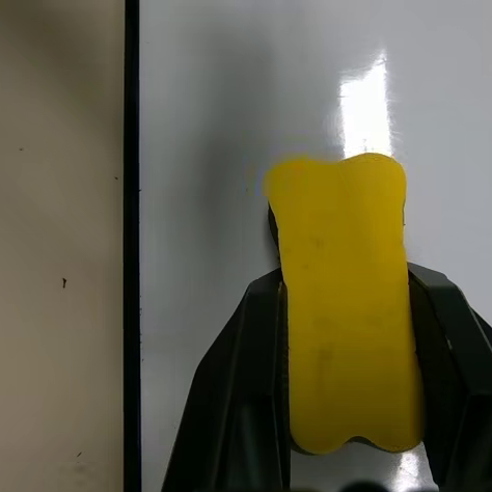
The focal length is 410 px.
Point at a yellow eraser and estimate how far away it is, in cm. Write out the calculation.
Pixel: (345, 298)
Endpoints: (334, 160), (355, 437)
Size in pixels = √((355 - 334)² + (437 - 160)²) = 278 px
Real size ≈ 6.0 cm
Depth = focal length × real size / size in pixels = 410 × 6.0 / 278 = 8.8 cm
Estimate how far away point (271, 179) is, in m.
0.10
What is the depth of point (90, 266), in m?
0.11
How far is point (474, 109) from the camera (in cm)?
12.4
